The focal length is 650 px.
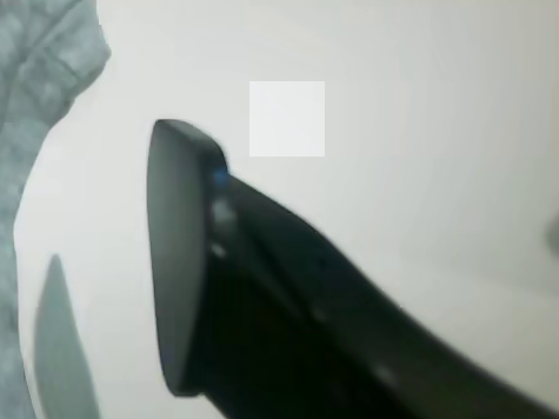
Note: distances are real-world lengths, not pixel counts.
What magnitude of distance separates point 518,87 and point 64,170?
0.189 meters

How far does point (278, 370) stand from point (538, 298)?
0.232 metres

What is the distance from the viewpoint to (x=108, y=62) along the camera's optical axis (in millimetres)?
197

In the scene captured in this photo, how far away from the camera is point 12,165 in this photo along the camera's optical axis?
176 mm

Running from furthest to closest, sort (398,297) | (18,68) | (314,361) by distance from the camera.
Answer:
(398,297), (18,68), (314,361)

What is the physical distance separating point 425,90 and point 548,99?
0.062 metres

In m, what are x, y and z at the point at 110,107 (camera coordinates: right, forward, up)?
(-0.053, 0.197, 0.032)

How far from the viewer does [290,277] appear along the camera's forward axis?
76 millimetres

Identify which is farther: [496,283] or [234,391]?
[496,283]

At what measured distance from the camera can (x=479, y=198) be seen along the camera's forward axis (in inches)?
10.81

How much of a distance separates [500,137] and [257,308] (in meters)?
0.226

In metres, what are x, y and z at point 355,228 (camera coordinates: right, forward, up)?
(0.025, 0.243, -0.007)

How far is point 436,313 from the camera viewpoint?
0.852 ft

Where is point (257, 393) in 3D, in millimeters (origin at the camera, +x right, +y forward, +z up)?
(-3, 80, -22)

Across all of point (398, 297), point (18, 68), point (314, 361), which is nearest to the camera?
point (314, 361)

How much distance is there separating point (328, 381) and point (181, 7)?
0.170m

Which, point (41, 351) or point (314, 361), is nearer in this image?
point (314, 361)

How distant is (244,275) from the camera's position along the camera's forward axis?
0.079 metres

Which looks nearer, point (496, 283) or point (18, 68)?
point (18, 68)

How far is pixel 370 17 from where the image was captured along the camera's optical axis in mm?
253

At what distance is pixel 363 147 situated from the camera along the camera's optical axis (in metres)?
0.247

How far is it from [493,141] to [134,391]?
17.0 centimetres

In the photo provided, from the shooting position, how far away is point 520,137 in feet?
0.945
